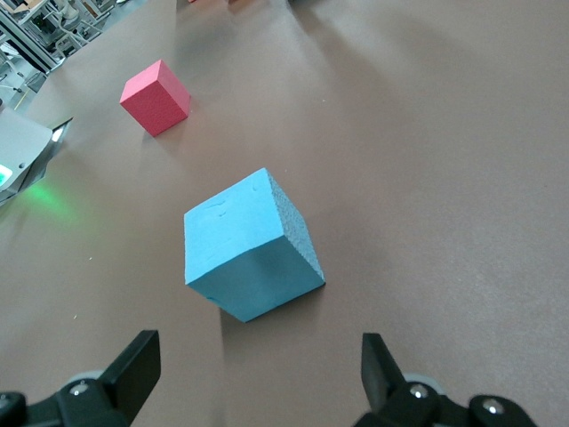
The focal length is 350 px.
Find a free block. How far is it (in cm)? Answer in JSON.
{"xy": [252, 261], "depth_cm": 18.9}
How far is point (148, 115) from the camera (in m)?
0.444
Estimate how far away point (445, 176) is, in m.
0.228
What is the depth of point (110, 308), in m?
0.302
